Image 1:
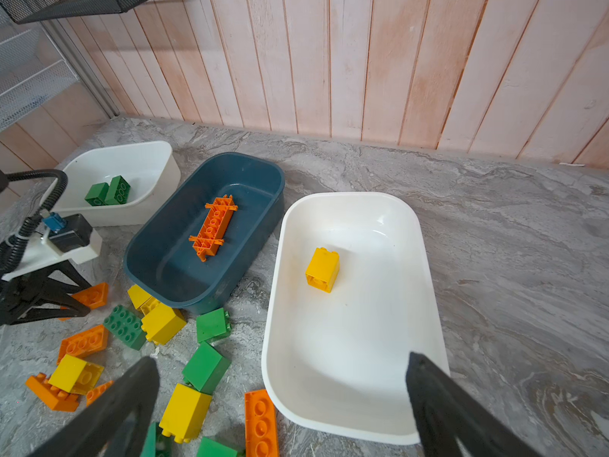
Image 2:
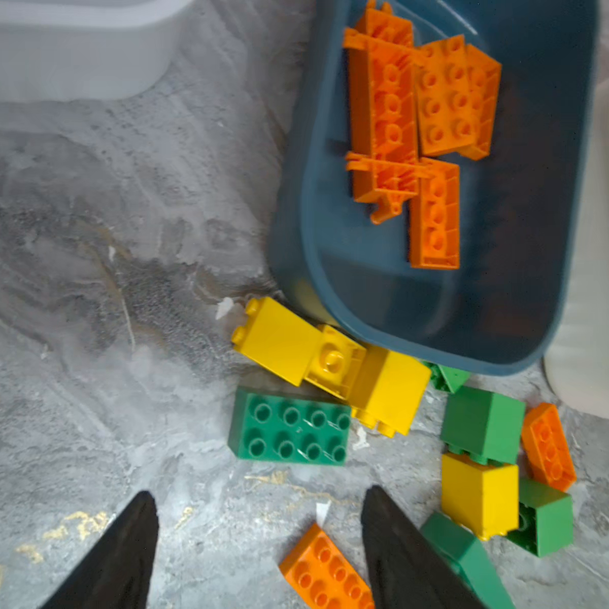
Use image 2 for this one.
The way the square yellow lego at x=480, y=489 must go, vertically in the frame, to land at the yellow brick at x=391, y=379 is up.
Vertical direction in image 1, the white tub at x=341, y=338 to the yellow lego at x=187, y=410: down.
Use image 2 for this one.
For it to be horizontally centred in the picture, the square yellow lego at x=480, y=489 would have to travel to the left.
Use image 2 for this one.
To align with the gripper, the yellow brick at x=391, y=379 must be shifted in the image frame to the left.
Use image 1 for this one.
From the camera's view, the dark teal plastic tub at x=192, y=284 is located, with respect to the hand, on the left.
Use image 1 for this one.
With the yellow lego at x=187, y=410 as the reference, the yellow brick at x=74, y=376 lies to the left in the picture.
